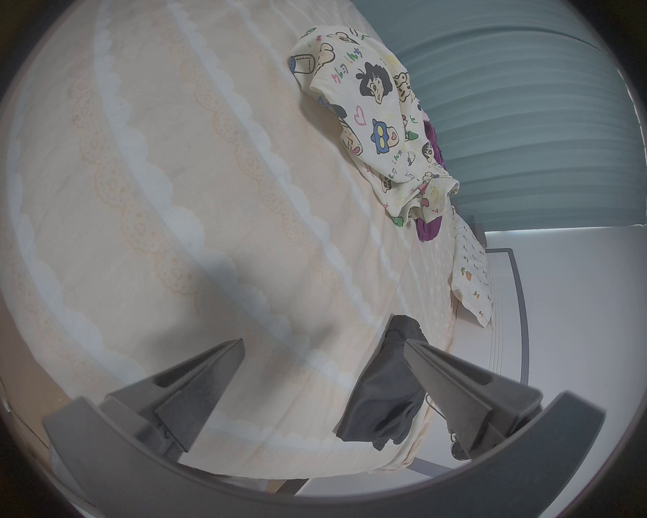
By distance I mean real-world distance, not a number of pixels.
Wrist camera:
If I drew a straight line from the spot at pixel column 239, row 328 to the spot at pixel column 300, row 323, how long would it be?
Around 5 cm.
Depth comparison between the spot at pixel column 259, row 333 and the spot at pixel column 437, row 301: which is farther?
The spot at pixel column 437, row 301.
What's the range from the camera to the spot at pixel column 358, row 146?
Around 16 cm.
